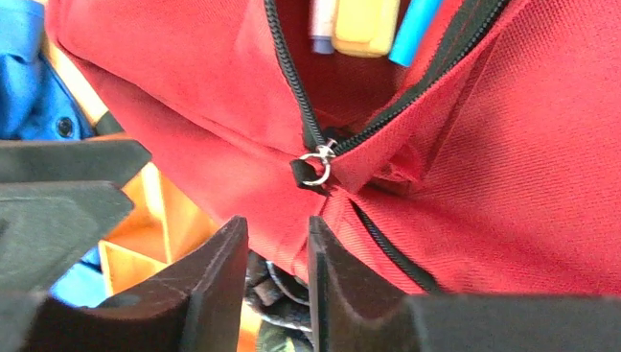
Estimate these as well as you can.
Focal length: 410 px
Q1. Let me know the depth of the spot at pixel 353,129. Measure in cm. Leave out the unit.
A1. 17.1

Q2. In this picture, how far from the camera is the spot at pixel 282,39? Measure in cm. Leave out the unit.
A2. 12.4

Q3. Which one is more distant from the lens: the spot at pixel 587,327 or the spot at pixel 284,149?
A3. spot at pixel 284,149

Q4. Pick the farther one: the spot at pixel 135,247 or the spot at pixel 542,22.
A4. spot at pixel 135,247

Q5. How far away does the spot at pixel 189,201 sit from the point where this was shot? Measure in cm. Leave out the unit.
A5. 30.9

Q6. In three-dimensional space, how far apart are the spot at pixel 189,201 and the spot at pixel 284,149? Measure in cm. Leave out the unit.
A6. 15.0

